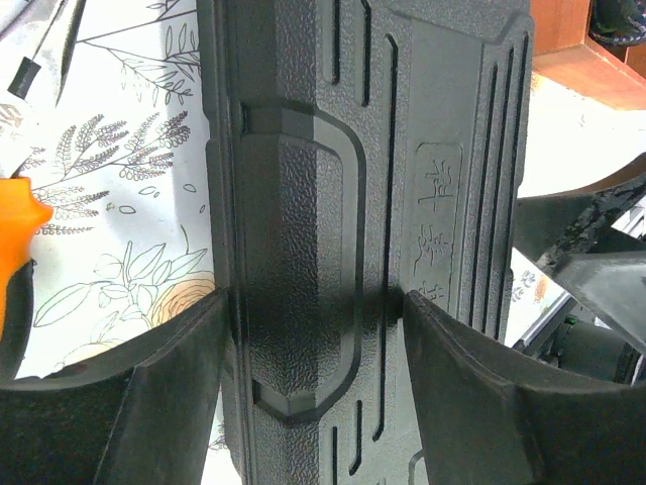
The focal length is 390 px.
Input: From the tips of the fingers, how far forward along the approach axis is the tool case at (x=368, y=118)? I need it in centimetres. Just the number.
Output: 2.7
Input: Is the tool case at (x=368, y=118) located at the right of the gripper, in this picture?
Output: yes
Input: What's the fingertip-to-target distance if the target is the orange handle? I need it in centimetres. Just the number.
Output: 9.5
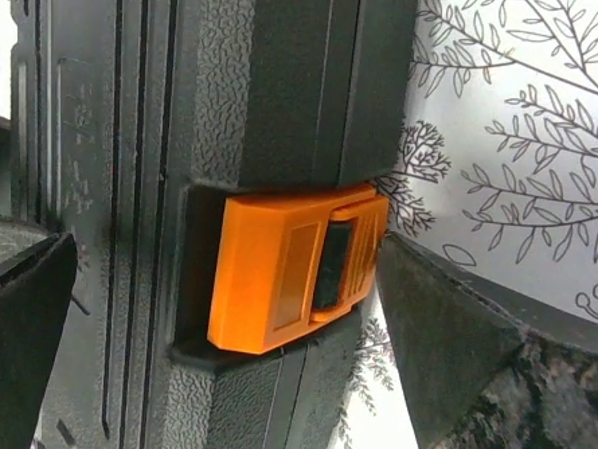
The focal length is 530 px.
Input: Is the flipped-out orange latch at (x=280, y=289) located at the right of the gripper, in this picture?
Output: yes
